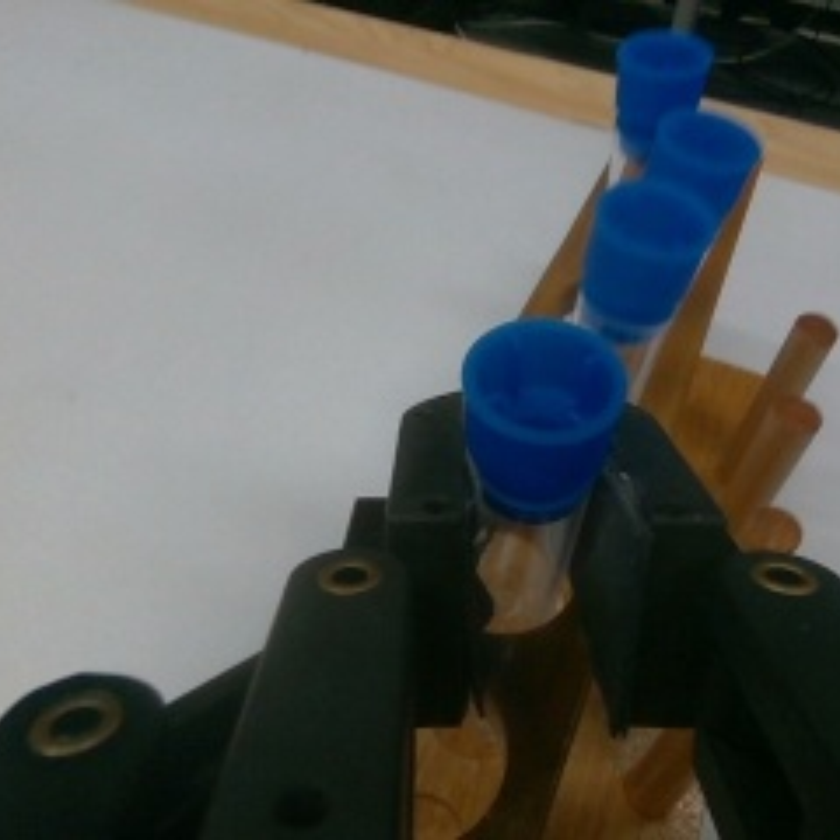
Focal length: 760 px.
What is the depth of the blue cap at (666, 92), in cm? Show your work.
True span ~ 1.5 cm
Edges: (617, 92), (701, 92)
Span in pixels = 701 - 617 = 84 px
Distance from the camera = focal length * true span / span in pixels = 760 * 1.5 / 84 = 13.6 cm
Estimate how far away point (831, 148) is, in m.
0.395
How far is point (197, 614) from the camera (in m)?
0.197
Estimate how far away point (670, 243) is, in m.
0.102
